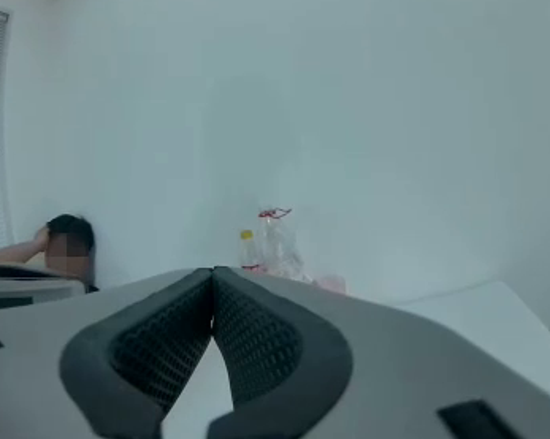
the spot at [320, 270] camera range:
60.1 cm
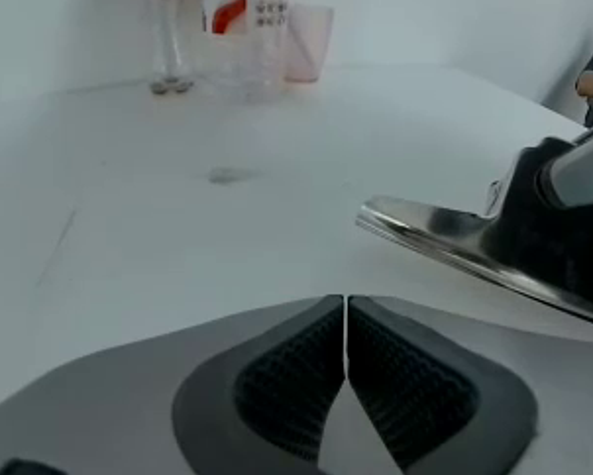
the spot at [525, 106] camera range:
34.1 cm
